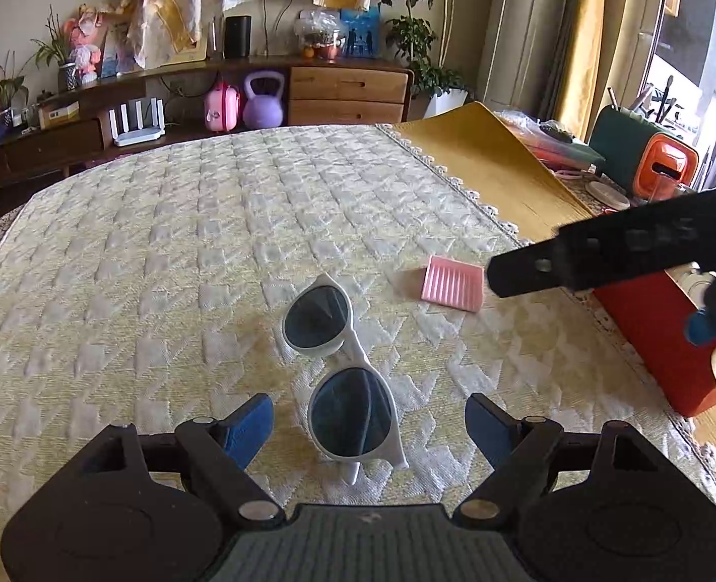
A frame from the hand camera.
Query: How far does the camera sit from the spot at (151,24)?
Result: 1153 millimeters
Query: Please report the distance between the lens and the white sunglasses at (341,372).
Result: 177 millimeters
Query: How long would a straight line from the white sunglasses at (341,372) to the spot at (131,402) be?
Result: 115 millimeters
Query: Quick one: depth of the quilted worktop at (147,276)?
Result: 246 millimeters
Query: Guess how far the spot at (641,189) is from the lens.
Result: 484 millimeters
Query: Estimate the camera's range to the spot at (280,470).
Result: 154 millimeters
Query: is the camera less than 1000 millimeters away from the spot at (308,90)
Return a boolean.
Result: false
